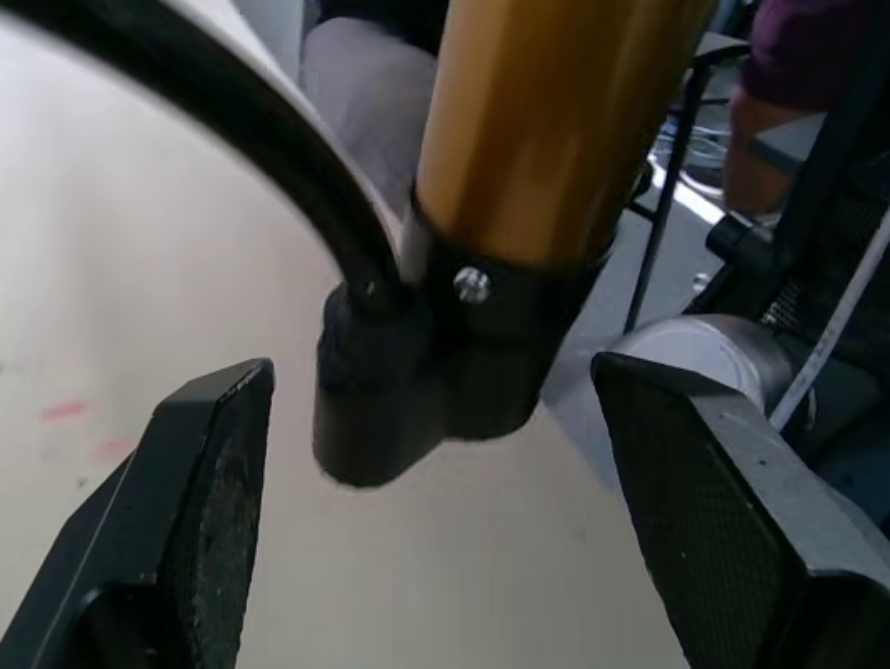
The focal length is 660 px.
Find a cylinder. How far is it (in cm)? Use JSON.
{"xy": [582, 7], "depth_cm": 5.8}
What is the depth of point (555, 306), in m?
0.079
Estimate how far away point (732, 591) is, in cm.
6.4
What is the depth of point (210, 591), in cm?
6.5
